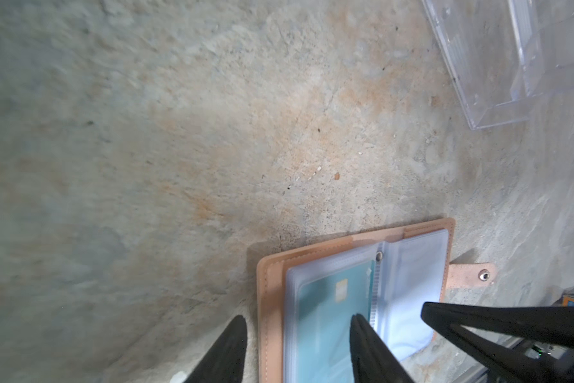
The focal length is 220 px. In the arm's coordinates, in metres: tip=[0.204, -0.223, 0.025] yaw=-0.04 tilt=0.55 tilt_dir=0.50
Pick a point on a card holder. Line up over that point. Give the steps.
Card holder: pixel (271, 298)
Spot straight below the gripper: (280, 304)
Gap right in the image: about -0.005 m
Gap up in the image: about 0.005 m
Image right, in the arm's axes = (cos(yaw), sin(yaw)) = (cos(-0.04), sin(-0.04)) = (0.999, -0.040)
Image up, in the arm's axes = (-sin(yaw), cos(yaw)) = (0.040, 0.999)
Move = gap right * image right + gap up * image up = -0.005 * (0.999, -0.040) + 0.005 * (0.040, 0.999) = (-0.005, 0.005) m
Target = tip + move = (0.204, -0.223) + (-0.005, 0.005) = (0.199, -0.218) m
Distance to move = sqrt((-0.005)^2 + 0.005^2) = 0.007 m
Lined up to begin with (within 0.02 m)? 0.007 < 0.02, so yes
